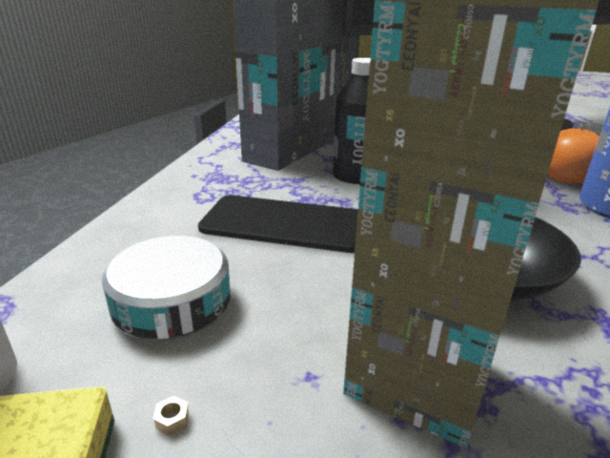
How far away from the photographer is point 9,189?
7.499ft

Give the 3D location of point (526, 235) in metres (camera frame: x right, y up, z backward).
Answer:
(0.084, -0.002, -0.173)

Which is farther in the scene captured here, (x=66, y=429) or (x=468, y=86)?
(x=66, y=429)

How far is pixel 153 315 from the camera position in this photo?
284 millimetres

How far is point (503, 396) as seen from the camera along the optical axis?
26.4cm

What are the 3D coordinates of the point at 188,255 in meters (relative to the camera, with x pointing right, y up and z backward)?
(-0.084, -0.019, -0.326)

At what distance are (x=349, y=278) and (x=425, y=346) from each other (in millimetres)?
149

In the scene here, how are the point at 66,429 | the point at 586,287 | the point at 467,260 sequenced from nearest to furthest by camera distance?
the point at 467,260, the point at 66,429, the point at 586,287

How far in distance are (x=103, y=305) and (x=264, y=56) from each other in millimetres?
318

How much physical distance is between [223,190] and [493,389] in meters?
0.344

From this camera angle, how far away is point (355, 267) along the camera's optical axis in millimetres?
219

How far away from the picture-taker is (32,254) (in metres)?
1.767

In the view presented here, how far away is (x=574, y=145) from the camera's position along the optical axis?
0.505 m

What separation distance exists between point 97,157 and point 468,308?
284.7 centimetres

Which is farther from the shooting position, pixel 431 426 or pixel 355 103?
pixel 355 103

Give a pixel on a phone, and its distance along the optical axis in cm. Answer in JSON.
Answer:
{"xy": [282, 222], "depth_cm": 42.7}

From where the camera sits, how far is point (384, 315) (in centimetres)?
22.3

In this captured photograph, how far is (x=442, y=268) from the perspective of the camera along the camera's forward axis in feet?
0.643
